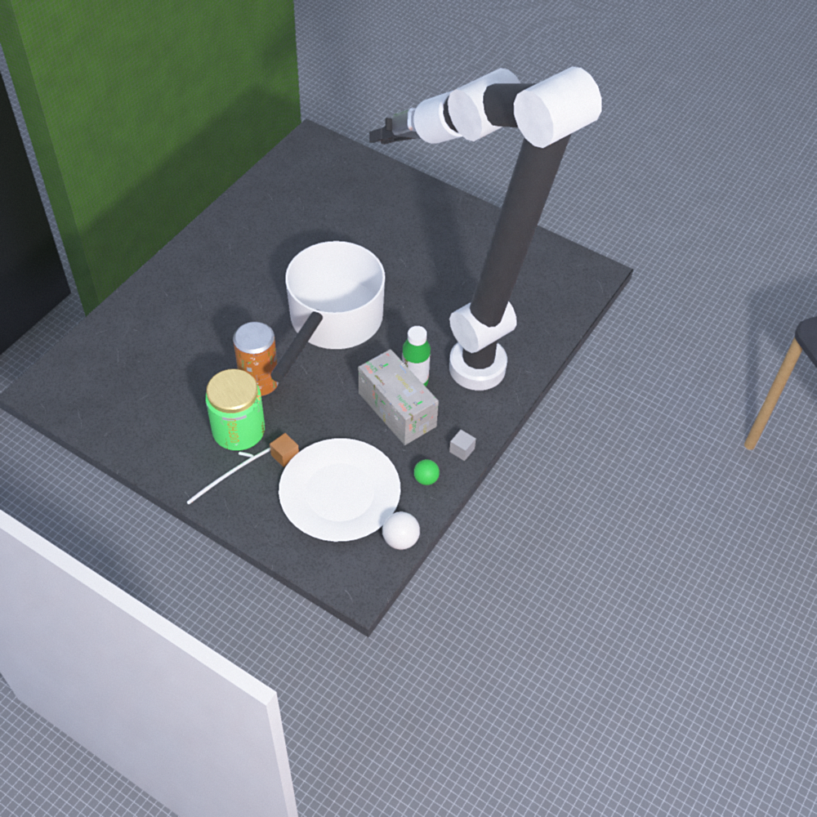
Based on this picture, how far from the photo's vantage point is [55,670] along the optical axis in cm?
196.0

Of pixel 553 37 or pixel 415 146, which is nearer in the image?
pixel 415 146

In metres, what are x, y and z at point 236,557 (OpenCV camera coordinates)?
(-0.408, 0.354, 2.653)

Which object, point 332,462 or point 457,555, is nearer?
point 332,462

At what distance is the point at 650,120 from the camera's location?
3645 millimetres

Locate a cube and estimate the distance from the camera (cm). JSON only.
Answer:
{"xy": [283, 449], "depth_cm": 178.5}

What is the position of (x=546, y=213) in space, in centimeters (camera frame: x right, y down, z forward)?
(41.8, -58.8, 337.5)

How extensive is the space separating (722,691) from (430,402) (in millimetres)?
1149

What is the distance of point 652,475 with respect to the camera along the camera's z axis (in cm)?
282.2

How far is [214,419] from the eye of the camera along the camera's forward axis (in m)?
1.763

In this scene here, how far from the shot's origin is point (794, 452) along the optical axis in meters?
2.877

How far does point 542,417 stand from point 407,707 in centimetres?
86.5

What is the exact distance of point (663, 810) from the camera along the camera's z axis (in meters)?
2.329

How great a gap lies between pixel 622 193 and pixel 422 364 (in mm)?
1807

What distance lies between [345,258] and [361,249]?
45 millimetres

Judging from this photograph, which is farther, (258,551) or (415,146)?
(415,146)

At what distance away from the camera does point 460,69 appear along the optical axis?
377.6 centimetres

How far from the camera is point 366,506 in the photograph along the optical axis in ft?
5.773
